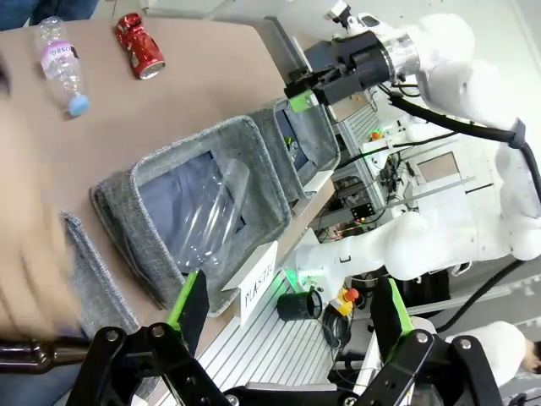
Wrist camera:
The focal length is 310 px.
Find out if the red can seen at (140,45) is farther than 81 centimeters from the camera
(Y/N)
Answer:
N.
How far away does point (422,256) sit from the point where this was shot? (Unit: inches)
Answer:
Around 27.2 inches.
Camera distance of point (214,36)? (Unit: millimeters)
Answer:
Around 696 millimeters.
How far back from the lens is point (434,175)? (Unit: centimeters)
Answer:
Around 220.9 centimeters.
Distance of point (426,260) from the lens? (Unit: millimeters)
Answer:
Around 687 millimeters.
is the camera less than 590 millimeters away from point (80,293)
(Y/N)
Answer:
Y.
